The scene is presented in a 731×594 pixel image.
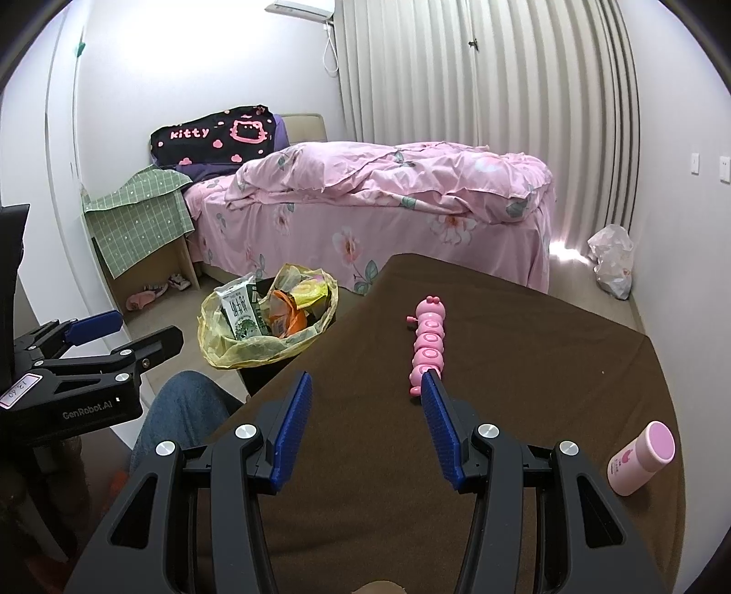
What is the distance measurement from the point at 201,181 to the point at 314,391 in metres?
1.772

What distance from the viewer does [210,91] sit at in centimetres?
142.0

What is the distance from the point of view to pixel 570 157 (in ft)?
4.864

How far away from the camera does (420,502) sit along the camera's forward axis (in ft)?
0.599

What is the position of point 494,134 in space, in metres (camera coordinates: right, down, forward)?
(1.017, -1.371, 1.777)

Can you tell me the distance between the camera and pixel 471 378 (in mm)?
293

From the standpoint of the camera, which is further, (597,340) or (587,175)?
(587,175)

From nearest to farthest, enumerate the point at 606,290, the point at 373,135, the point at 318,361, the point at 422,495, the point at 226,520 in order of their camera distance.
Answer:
the point at 226,520 < the point at 422,495 < the point at 318,361 < the point at 606,290 < the point at 373,135

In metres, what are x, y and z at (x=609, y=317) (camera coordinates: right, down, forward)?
(1.335, 0.057, 1.122)

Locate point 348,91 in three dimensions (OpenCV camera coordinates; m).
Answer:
(-0.179, -2.215, 2.282)

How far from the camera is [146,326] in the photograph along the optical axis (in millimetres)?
1298

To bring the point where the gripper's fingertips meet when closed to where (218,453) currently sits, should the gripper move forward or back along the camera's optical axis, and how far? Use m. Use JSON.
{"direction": "back", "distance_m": 0.066}

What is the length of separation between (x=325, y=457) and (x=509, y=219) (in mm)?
512

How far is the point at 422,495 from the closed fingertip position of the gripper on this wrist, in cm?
13.6

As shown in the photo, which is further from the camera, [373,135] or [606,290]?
[373,135]

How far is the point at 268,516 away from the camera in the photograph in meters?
0.167

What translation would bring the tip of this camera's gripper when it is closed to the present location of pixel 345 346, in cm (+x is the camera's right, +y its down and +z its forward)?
(-2.6, 1.0, 20.4)

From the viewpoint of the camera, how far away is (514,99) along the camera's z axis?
4.952 ft

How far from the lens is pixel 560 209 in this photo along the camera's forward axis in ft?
5.690

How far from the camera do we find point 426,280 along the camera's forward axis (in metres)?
0.467

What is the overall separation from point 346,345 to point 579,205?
2.247 meters

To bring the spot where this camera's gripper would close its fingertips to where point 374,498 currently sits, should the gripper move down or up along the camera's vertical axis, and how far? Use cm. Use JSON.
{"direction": "down", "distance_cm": 11.5}

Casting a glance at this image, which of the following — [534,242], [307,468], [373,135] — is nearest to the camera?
[307,468]

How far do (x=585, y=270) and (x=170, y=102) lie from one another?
319.8cm

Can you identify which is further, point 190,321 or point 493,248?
point 190,321

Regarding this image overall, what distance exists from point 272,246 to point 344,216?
1.353 feet

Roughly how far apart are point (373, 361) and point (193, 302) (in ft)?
5.176
